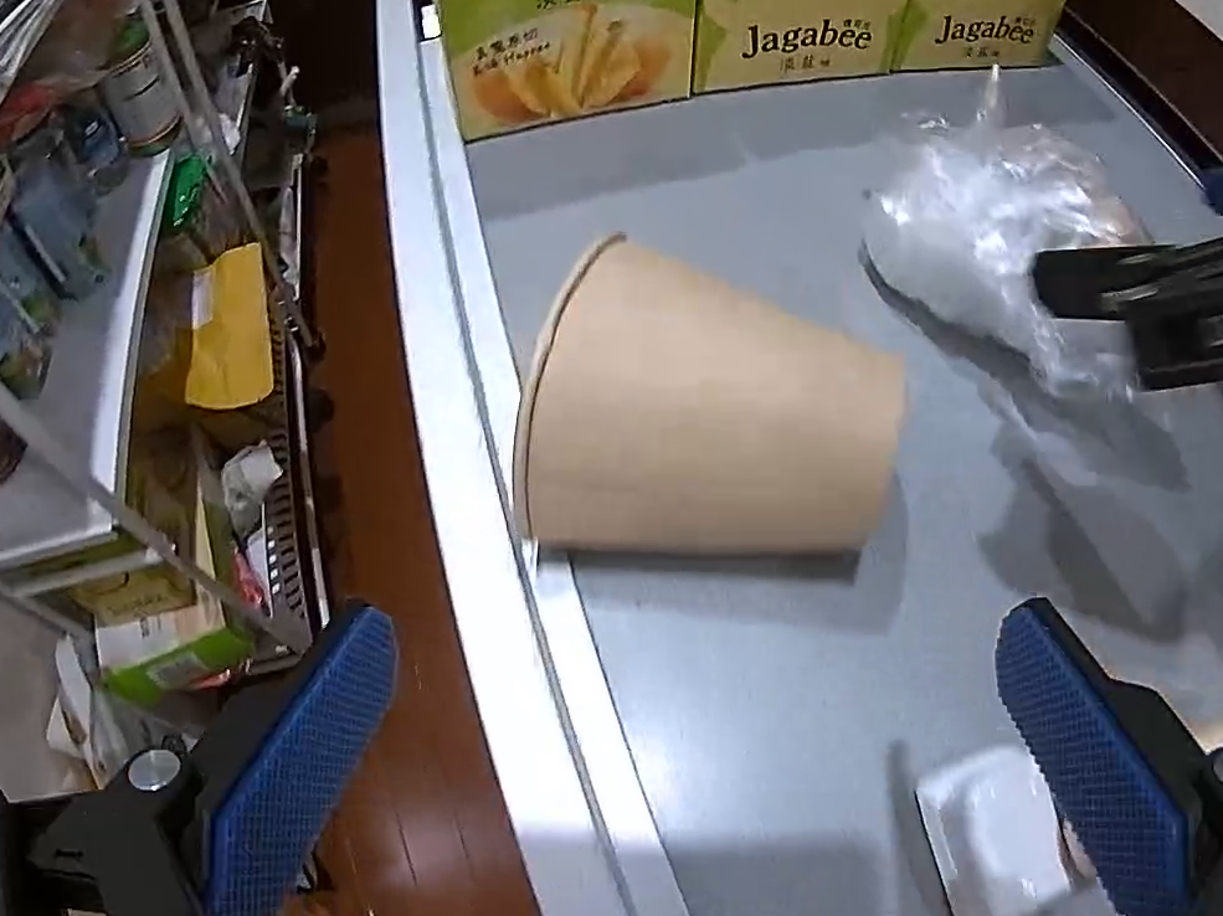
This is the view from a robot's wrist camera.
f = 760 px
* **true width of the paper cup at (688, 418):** 88 millimetres
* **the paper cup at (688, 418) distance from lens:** 177 millimetres
